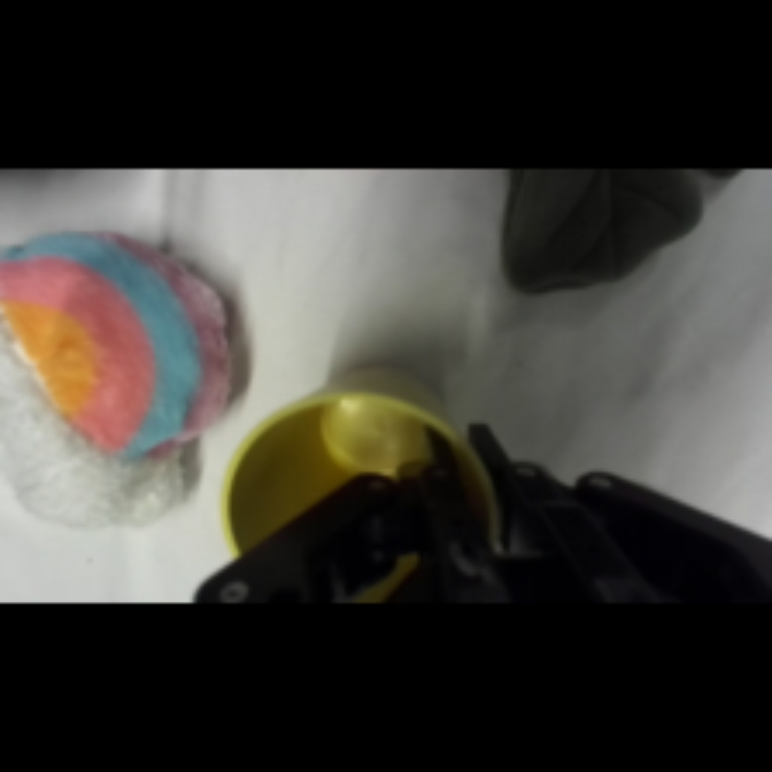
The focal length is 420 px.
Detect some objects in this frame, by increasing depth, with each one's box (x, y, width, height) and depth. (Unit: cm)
1. dark gray cloth: [503, 169, 200, 124]; 13.8 cm
2. rainbow plush toy: [0, 234, 231, 293]; 14.4 cm

